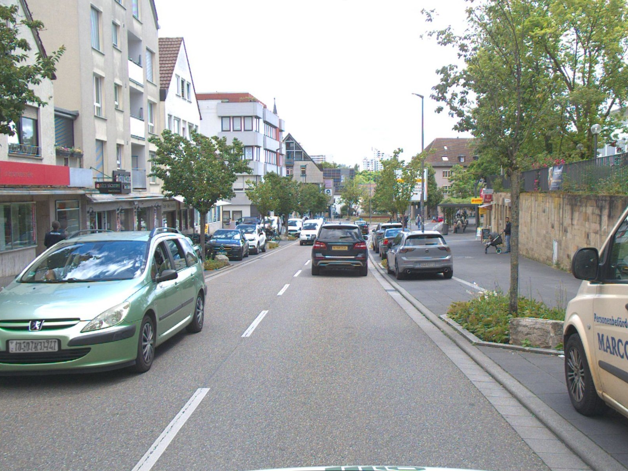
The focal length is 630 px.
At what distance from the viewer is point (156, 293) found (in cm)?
743

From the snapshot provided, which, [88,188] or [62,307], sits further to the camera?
[88,188]

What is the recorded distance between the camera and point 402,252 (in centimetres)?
1918

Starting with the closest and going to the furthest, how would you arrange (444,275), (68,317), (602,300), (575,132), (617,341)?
1. (617,341)
2. (602,300)
3. (68,317)
4. (444,275)
5. (575,132)

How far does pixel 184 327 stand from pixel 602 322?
549cm

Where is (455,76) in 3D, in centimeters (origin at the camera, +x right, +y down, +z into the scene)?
(253, -269, 1118)

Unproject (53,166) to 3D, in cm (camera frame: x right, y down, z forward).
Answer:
(-955, -242, 2372)

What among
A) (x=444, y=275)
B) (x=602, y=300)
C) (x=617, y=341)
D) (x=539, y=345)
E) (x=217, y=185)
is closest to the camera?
(x=617, y=341)

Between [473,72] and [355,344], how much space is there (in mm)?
4823

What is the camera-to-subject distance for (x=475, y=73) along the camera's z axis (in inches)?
426

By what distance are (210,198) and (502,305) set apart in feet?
55.6

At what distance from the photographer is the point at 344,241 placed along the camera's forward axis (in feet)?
67.9

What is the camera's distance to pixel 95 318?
22.9 ft

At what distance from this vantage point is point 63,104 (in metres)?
26.4

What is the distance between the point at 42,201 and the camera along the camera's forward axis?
2325 centimetres

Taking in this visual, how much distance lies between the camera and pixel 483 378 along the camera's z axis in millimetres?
6655

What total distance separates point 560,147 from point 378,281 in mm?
21122

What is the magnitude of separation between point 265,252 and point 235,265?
37.8ft

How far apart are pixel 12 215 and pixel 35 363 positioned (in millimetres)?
17241

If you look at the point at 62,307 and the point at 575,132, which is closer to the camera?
the point at 62,307

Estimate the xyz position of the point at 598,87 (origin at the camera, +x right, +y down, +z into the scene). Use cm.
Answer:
(1489, -740, 3252)

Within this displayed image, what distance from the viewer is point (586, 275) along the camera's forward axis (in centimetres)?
461

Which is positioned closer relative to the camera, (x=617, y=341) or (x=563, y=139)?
(x=617, y=341)
